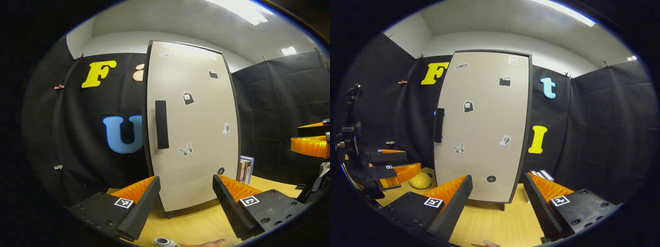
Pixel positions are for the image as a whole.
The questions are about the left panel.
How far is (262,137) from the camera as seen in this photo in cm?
79.8

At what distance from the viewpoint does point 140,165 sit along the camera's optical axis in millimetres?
764

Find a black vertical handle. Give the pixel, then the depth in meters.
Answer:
(161, 124), 0.327 meters

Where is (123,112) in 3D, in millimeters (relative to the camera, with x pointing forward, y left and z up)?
(792, 317, 98)

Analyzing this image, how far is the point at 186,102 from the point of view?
0.351m

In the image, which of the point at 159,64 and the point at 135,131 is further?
the point at 135,131

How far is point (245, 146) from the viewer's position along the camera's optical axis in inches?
38.56

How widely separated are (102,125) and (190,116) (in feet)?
2.249

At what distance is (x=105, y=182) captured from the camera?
0.702 m

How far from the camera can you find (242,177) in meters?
0.518

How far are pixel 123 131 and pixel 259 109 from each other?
1.320m

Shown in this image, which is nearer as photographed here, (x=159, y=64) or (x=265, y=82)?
(x=159, y=64)

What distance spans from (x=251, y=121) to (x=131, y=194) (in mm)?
1294

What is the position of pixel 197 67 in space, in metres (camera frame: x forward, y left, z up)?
(0.376, -0.119, 0.259)

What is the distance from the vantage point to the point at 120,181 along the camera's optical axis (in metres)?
0.727

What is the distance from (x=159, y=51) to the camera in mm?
365

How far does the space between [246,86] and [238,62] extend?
117.6cm

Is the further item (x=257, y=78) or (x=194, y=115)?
(x=257, y=78)
